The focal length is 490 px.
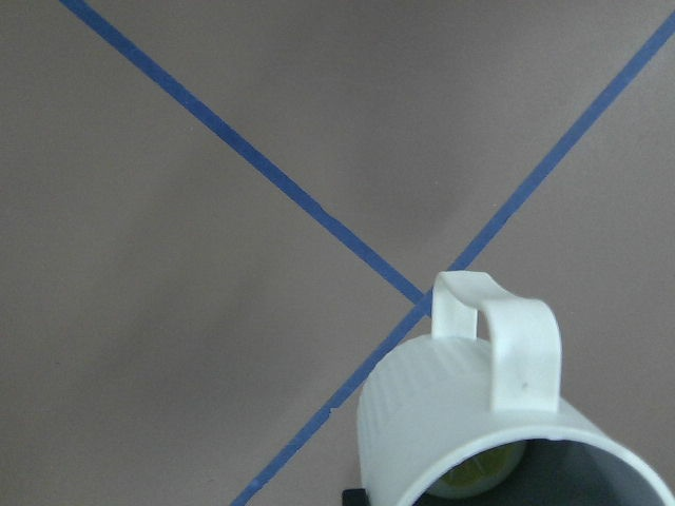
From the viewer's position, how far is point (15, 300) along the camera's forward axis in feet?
1.102

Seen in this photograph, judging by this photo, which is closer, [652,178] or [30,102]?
[30,102]

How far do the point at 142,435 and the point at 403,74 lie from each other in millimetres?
312

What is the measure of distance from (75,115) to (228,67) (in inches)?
4.09

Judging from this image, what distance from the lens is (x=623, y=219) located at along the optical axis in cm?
34.2

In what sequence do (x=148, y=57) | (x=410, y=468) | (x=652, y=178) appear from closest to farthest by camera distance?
1. (x=410, y=468)
2. (x=148, y=57)
3. (x=652, y=178)

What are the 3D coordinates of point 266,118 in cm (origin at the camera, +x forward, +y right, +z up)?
(32.2, -4.7, 9.0)

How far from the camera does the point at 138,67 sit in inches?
12.37

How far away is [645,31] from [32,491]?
21.20 inches

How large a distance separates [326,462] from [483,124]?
0.266m

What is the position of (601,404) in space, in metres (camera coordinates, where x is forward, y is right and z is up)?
(0.365, 0.197, -0.111)

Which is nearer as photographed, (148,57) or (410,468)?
(410,468)

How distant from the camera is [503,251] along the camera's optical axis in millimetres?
343

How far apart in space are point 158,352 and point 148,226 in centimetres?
9.0

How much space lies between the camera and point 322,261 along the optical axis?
1.114 ft

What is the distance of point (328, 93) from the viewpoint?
1.053ft

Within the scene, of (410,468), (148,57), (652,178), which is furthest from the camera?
(652,178)

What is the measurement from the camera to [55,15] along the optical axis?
1.007 ft

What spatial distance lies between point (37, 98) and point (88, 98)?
32 mm

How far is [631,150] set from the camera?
33.4 centimetres

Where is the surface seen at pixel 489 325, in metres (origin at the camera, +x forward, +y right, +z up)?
(0.146, 0.045, -0.021)

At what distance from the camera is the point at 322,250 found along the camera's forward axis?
13.31 inches

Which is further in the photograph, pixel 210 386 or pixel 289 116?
pixel 210 386
